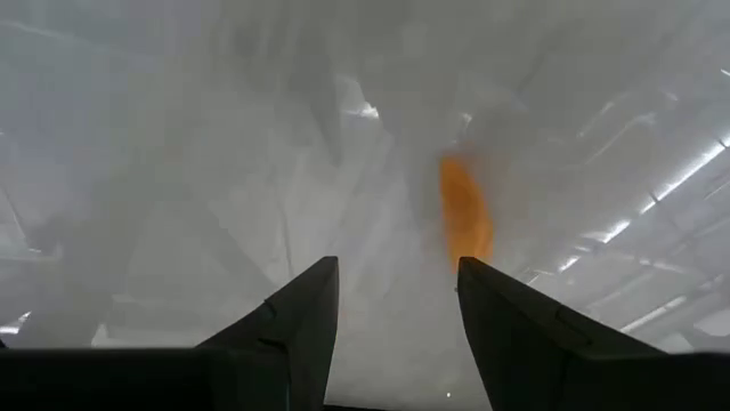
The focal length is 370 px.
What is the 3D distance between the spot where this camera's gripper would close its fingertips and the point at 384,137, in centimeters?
4.0

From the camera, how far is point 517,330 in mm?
74

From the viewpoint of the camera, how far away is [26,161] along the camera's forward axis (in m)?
0.112

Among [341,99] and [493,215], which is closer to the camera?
[341,99]

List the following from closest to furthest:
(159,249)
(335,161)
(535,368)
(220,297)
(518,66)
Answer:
1. (535,368)
2. (518,66)
3. (335,161)
4. (159,249)
5. (220,297)

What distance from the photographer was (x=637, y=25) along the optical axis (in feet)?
0.284

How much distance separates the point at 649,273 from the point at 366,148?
0.480 ft

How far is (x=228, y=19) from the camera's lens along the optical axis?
0.083 m

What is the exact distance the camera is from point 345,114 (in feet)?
0.338

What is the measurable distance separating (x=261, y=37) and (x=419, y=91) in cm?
4.2

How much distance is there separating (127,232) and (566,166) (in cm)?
16.0

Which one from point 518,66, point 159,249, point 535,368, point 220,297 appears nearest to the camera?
point 535,368

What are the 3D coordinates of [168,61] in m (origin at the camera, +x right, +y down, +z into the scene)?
(-0.049, -0.036, 0.090)

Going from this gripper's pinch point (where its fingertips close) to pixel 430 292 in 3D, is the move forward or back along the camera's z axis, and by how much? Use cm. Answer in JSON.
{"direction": "forward", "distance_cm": 6.4}

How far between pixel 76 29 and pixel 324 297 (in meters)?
0.083

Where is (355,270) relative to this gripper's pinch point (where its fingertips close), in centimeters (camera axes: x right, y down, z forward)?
(-1.6, 0.8, 5.0)

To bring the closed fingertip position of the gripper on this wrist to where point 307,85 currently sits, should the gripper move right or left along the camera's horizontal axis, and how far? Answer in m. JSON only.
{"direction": "left", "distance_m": 0.026}

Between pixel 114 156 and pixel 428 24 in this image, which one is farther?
pixel 114 156

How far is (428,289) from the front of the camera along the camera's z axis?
171mm

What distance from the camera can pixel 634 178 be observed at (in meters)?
0.123

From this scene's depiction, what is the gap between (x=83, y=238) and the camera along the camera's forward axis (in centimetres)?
14.2

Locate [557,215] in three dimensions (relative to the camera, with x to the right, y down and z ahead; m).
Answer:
(0.070, 0.003, 0.135)

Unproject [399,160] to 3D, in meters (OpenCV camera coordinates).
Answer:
(0.010, -0.015, 0.117)

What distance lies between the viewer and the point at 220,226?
0.138 meters

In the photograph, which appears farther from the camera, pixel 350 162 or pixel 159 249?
pixel 159 249

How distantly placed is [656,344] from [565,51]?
0.221 meters

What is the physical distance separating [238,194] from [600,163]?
11.9cm
